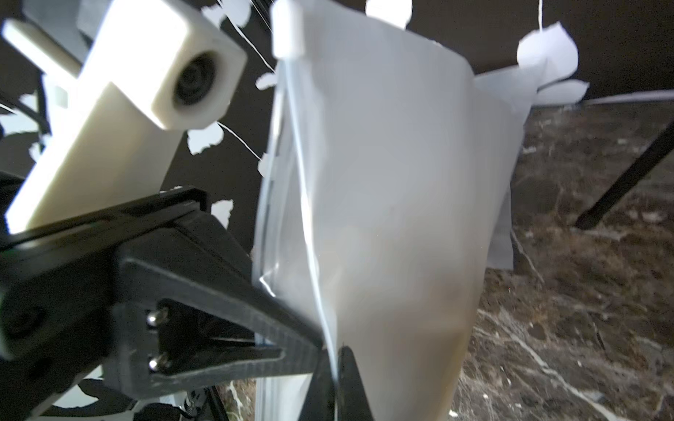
<question>Report the depth value at pixel (471, 401). [inches] Answer in JSON.</question>
<answer>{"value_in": 10.7}</answer>
<question>Report the depth value at pixel (486, 30). [inches] Answer in JSON.</question>
<answer>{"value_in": 16.2}</answer>
<question>Report the depth value at pixel (252, 412). [inches] Answer in JSON.</question>
<answer>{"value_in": 15.9}</answer>
<question>Report the depth value at pixel (275, 304). [inches] Answer in JSON.</question>
<answer>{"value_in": 3.7}</answer>
<question>Report the depth value at pixel (76, 276). [inches] Answer in JSON.</question>
<answer>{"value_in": 2.8}</answer>
<question>Report the depth value at pixel (571, 30). [inches] Answer in JSON.</question>
<answer>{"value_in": 14.1}</answer>
